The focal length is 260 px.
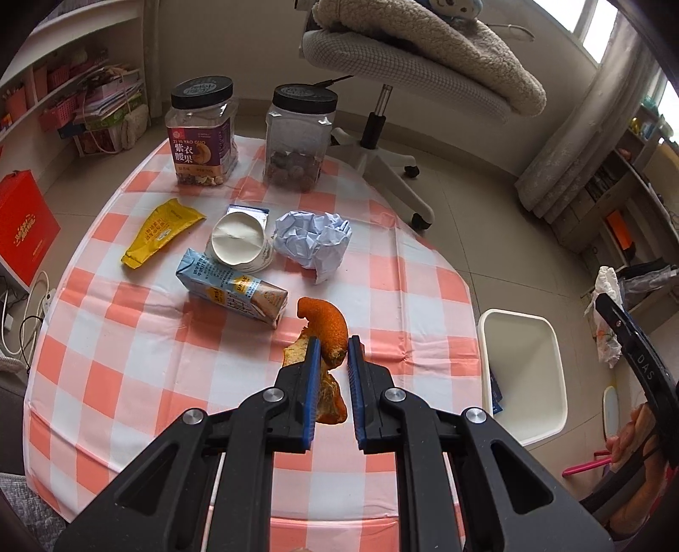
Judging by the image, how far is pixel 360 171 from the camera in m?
0.734

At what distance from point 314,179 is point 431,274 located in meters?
0.238

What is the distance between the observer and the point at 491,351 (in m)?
0.461

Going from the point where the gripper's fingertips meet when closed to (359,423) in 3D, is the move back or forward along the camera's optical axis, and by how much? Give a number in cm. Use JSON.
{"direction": "back", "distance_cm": 6.0}

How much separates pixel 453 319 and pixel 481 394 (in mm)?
115

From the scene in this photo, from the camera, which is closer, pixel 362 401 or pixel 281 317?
pixel 362 401

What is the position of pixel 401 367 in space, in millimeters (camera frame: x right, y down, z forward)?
(78, 100, 286)

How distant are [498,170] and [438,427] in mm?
1602

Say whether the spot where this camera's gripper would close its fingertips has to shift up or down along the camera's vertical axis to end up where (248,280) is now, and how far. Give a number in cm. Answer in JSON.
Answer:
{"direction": "up", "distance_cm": 3.5}

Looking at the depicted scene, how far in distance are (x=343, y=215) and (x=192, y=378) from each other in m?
0.306

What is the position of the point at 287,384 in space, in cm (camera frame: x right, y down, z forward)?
(-1.7, 3.6, 8.7)

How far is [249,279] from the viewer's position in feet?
0.800

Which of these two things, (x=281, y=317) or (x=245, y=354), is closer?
(x=245, y=354)

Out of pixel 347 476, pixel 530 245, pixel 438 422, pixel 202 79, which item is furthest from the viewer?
pixel 530 245

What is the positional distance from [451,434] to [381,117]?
2.558 feet

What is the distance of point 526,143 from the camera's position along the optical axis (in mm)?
1011

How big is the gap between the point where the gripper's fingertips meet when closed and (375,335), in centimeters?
18.0

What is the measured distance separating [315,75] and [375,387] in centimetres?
125.1

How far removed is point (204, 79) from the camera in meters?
0.269

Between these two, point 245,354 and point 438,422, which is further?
point 245,354

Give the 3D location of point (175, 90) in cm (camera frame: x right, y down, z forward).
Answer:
(-22.3, -26.9, 24.2)

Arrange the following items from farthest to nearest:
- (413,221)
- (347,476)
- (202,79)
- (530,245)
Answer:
(530,245), (413,221), (202,79), (347,476)

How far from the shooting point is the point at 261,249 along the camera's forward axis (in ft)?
0.793

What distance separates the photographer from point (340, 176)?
1.479ft

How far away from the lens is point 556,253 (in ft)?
3.425

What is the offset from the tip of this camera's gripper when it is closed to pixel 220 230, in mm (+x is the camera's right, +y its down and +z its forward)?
(-108, -83, 101)

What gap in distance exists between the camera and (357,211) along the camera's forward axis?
0.404 meters
